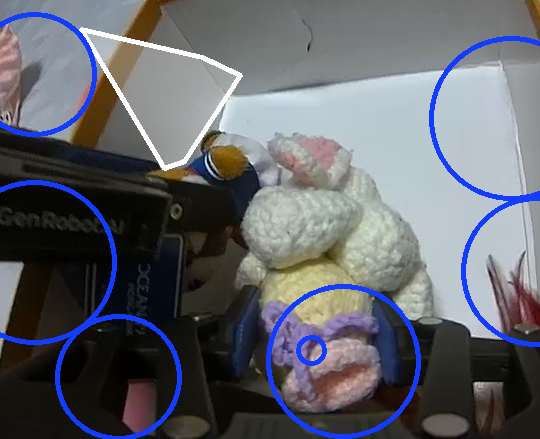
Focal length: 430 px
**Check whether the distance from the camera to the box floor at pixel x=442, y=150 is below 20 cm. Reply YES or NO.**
NO.

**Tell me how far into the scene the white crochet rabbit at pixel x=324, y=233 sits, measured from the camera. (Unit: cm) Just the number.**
13.6

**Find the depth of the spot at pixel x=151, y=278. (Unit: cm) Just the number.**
14.7

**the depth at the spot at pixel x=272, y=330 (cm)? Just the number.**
12.1

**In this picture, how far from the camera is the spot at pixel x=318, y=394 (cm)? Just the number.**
11.5

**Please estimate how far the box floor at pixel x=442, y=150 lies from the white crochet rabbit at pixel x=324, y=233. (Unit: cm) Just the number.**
15.2

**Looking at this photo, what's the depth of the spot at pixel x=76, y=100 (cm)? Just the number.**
47.5

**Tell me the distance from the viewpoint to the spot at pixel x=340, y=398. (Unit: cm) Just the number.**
11.4

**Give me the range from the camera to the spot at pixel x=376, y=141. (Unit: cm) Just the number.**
27.3

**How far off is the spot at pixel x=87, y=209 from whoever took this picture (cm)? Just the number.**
10.7

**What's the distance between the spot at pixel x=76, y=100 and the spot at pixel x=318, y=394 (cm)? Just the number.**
47.2

